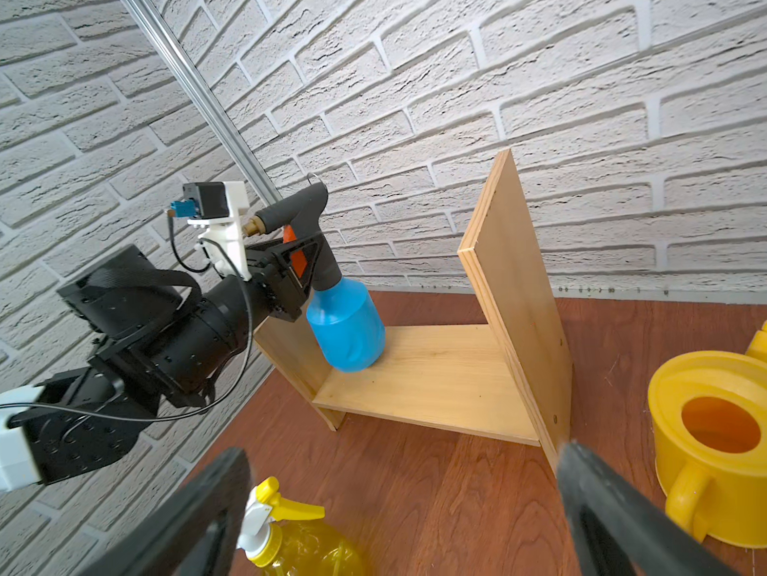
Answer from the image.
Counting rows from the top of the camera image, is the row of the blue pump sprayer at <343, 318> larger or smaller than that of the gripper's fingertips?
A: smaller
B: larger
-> A
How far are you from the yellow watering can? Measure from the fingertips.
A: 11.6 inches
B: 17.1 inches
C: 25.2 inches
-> A
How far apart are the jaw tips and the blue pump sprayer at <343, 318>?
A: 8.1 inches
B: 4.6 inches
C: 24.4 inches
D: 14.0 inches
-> D
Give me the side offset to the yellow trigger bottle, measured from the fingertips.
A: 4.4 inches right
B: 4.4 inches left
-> B
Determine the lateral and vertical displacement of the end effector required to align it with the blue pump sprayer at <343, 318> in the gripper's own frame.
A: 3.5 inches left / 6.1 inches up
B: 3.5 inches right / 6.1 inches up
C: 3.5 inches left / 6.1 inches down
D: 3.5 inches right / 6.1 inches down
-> C
